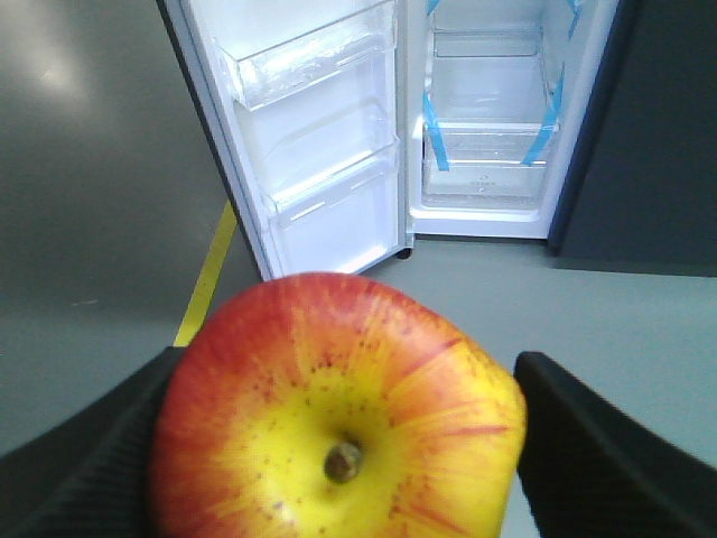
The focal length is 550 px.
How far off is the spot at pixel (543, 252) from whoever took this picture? 1.44 metres
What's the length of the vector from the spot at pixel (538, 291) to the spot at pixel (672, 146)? 0.45 metres
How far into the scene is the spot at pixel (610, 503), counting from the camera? 0.08 metres
